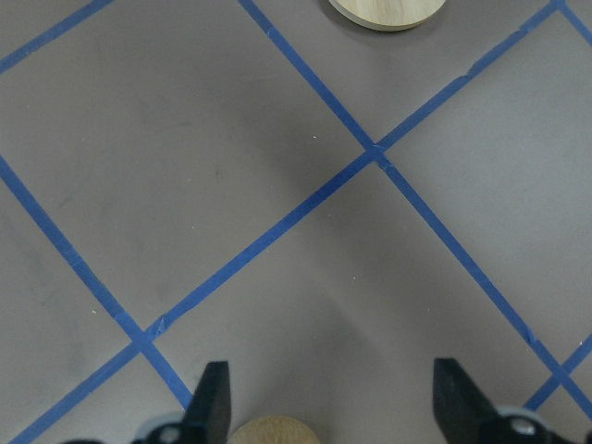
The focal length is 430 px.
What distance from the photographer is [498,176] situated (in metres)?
0.37

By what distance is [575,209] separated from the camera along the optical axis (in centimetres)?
37.4

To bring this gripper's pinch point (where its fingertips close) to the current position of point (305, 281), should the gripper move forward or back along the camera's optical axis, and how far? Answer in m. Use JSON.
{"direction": "forward", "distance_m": 0.179}

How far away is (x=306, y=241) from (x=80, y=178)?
0.601ft

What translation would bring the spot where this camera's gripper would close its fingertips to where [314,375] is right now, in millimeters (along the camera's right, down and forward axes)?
(0, 60, 170)

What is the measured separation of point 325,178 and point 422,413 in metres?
0.20

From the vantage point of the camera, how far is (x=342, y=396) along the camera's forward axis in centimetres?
32.9

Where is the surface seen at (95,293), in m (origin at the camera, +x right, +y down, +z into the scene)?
(-0.154, 0.056, 0.320)

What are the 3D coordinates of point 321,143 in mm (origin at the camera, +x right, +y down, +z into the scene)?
(17, -63, 357)

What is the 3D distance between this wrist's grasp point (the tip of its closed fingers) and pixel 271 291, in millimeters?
179

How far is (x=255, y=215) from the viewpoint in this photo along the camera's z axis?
342 millimetres

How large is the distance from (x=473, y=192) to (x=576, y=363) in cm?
16.6

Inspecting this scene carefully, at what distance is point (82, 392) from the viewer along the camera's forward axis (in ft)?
1.01

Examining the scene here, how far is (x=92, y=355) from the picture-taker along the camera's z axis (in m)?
0.31

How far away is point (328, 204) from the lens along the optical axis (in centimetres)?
35.0

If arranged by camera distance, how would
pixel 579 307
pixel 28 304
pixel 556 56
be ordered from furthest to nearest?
pixel 556 56 > pixel 579 307 > pixel 28 304

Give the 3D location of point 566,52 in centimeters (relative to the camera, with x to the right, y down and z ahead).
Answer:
(24.8, -15.6, 39.7)

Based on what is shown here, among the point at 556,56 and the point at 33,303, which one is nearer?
the point at 33,303

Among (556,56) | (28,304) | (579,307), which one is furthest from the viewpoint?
(556,56)

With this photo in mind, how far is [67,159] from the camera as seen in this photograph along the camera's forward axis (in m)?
0.33

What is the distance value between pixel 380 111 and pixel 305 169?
0.276ft

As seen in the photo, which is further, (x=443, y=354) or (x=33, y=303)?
(x=443, y=354)

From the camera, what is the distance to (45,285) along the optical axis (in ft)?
1.04

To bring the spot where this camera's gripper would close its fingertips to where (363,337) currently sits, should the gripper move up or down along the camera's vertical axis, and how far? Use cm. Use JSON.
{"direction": "down", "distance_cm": 3.3}

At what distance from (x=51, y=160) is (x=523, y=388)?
41.7 cm

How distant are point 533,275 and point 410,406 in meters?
0.15

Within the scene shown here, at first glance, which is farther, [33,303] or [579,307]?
[579,307]
